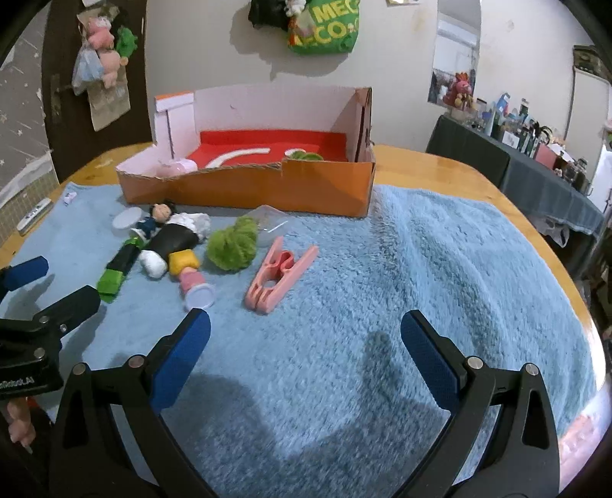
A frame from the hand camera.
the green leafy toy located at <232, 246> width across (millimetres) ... 32
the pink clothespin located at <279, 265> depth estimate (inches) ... 6
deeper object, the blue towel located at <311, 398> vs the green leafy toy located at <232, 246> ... green leafy toy
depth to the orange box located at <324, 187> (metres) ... 0.19
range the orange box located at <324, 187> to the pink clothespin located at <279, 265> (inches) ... 3
